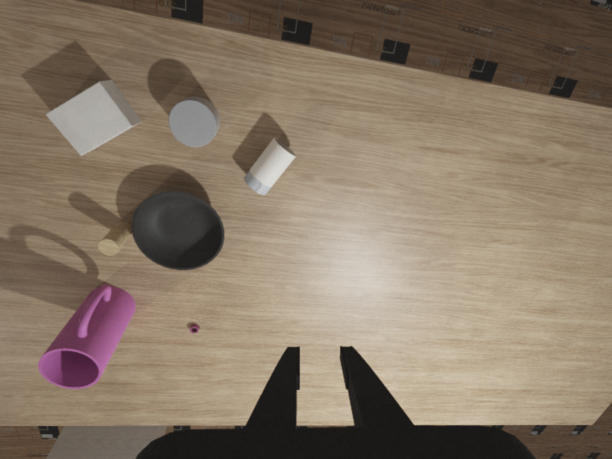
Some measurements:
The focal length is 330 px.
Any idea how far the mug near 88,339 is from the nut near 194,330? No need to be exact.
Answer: 16cm
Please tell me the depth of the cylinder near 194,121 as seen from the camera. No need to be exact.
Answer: 35cm
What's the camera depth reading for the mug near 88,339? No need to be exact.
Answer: 38cm
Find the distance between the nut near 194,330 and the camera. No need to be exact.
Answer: 51cm
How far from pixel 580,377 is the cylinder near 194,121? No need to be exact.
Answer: 88cm
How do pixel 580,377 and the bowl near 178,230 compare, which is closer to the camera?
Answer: the bowl near 178,230
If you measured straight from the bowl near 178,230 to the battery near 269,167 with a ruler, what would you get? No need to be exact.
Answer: 16cm
